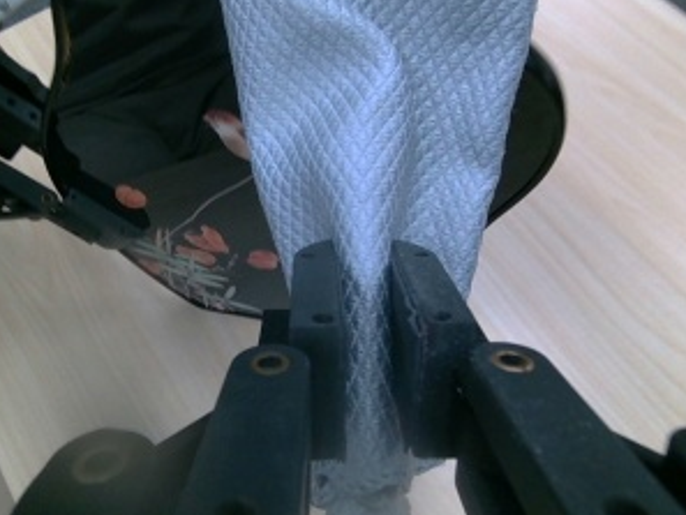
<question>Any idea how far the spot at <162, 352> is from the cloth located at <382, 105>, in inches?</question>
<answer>10.3 inches.</answer>
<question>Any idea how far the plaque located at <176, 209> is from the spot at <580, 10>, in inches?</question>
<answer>15.2 inches.</answer>
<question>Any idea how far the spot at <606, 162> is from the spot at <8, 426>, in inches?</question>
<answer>17.2 inches.</answer>
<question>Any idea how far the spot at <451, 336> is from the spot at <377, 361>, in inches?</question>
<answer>0.9 inches.</answer>
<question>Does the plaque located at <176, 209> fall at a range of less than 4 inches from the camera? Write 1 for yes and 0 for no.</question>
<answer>0</answer>
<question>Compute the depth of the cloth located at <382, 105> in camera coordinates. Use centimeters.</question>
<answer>9.7 centimeters.</answer>
